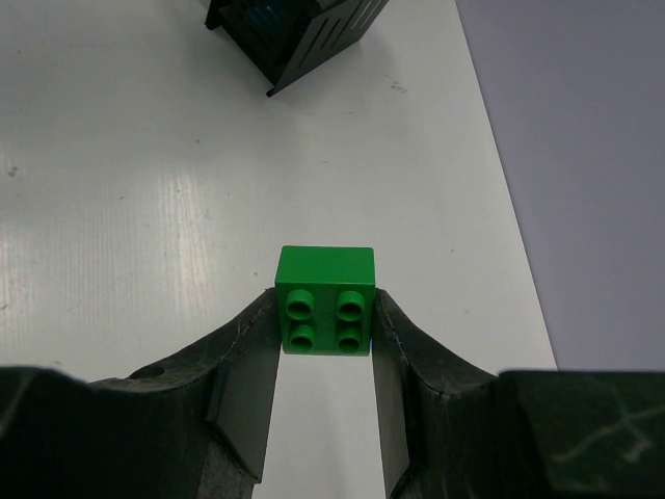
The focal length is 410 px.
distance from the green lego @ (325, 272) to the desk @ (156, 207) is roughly 31.0 cm
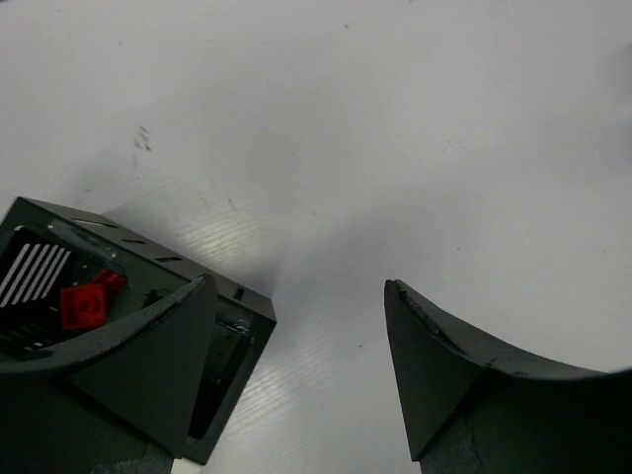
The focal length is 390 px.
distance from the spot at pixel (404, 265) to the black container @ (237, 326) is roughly 21.5 cm
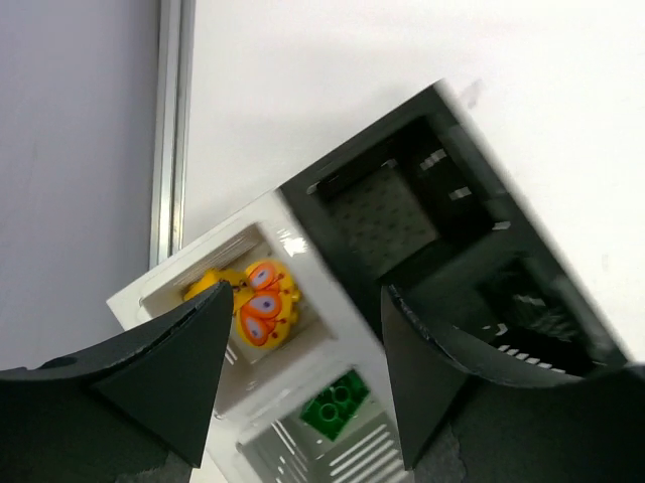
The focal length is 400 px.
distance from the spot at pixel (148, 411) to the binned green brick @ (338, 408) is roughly 22.9 cm
